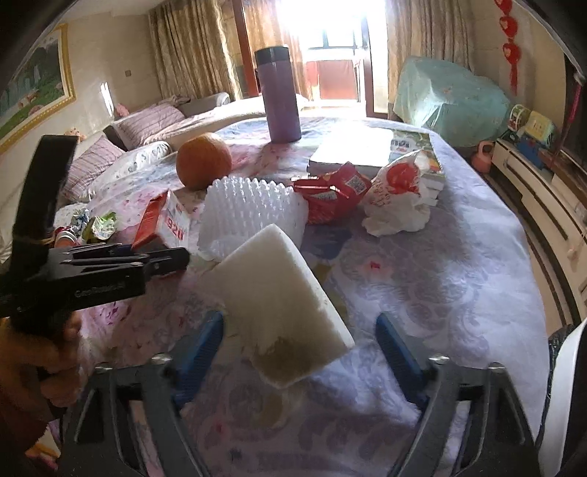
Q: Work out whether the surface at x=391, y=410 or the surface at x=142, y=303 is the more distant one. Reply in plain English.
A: Comparing how far the surface at x=391, y=410 and the surface at x=142, y=303 are from the camera, the farther is the surface at x=142, y=303.
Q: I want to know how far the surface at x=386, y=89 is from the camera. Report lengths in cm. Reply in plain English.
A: The range from the camera to the surface at x=386, y=89 is 168.9cm.
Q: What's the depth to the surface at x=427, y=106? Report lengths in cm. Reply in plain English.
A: The image puts the surface at x=427, y=106 at a depth of 114.5cm.
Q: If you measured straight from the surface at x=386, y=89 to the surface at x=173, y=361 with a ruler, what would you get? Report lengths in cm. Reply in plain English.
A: The 3D distance between the surface at x=386, y=89 and the surface at x=173, y=361 comes to 250.3cm.
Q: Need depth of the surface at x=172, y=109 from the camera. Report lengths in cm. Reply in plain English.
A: The camera is separated from the surface at x=172, y=109 by 166.0cm.
